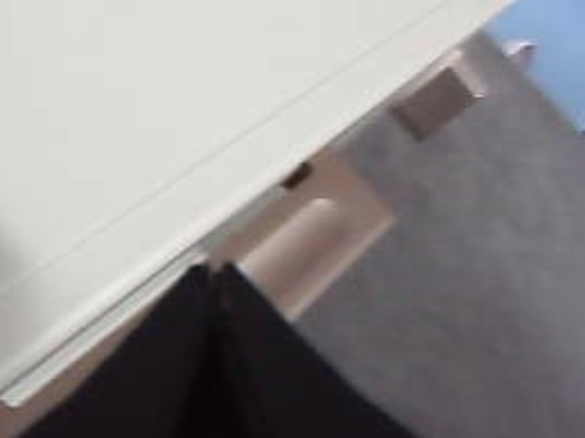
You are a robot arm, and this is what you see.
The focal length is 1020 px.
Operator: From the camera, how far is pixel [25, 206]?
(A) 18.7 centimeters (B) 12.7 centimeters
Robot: (A)
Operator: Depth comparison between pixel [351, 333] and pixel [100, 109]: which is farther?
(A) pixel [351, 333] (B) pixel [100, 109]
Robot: (A)
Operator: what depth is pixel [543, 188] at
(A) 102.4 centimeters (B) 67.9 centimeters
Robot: (B)
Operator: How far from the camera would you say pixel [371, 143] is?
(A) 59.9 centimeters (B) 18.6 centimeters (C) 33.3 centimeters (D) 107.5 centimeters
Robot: (A)
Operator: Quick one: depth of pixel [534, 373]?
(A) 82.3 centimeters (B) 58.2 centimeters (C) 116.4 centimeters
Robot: (B)
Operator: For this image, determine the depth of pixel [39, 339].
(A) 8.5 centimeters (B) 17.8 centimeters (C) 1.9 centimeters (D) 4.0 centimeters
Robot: (B)
